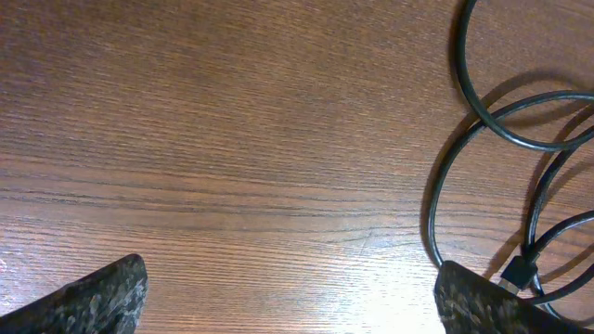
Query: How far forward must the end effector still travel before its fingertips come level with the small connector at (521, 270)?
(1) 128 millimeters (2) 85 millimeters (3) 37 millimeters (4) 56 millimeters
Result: (2) 85 millimeters
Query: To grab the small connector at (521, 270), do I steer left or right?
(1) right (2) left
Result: (1) right
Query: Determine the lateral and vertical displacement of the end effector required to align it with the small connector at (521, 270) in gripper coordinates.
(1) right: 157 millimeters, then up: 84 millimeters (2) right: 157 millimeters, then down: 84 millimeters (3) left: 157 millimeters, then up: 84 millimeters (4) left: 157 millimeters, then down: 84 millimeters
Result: (2) right: 157 millimeters, then down: 84 millimeters
